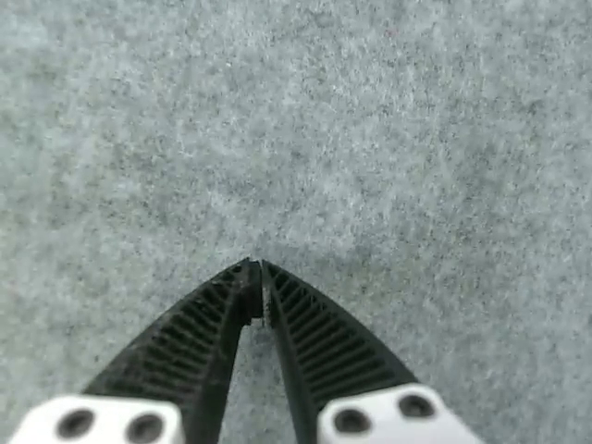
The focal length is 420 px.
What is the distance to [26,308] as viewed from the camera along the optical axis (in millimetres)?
128

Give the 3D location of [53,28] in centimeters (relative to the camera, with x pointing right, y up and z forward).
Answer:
(-7.6, 6.0, 13.4)

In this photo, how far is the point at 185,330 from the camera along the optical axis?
99 millimetres

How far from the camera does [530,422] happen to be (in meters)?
0.149

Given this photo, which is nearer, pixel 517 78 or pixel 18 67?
pixel 18 67

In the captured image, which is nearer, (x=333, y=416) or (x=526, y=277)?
(x=333, y=416)

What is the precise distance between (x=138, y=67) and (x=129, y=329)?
8.4 centimetres

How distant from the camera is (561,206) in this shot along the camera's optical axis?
0.516 ft

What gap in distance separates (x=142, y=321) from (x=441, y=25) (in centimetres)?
14.6

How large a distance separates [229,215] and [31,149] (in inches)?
2.52

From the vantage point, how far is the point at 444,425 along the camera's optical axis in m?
0.072

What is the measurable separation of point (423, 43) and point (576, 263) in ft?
0.324

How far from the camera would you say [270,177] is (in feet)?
0.465

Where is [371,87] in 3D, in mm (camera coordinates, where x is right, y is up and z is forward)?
(28, 45, 149)

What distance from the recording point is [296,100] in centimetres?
14.5

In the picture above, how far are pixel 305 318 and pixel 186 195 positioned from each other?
0.059 meters

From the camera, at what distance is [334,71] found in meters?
0.147

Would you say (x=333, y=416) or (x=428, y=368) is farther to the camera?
(x=428, y=368)

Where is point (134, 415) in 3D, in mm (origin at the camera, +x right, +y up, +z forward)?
(-27, -35, 73)

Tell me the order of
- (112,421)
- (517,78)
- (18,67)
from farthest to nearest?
(517,78), (18,67), (112,421)

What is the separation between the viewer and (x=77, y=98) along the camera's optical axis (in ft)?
0.440

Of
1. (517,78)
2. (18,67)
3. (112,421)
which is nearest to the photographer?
(112,421)

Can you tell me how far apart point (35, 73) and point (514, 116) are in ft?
0.542
